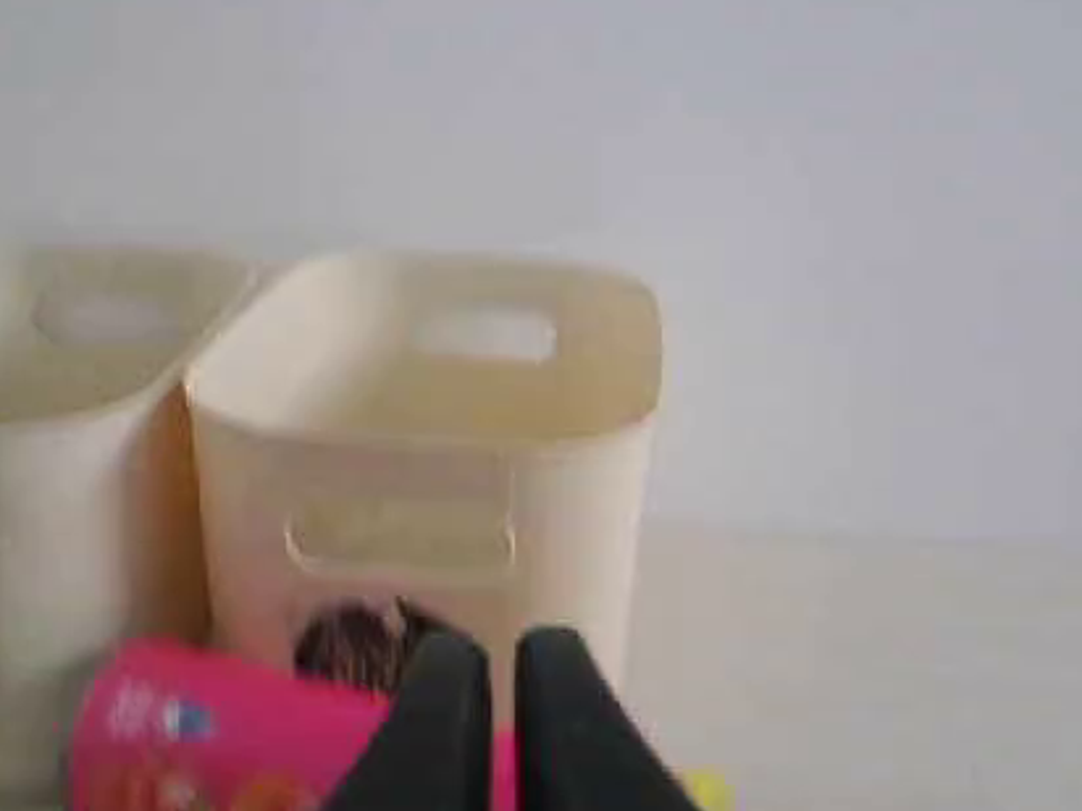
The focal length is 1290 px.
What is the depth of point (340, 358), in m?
0.65
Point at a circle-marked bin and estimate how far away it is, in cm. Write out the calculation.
Location: (400, 505)
Edges: (194, 447), (639, 506)
Span in the image = sqrt((639 - 194)**2 + (506 - 447)**2) = 449 px
Actual span ~ 15.7 cm
Distance = focal length * actual span / span in the image = 1290 * 15.7 / 449 = 45.1 cm
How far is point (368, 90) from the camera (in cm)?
63.0
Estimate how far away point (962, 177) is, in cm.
63.3
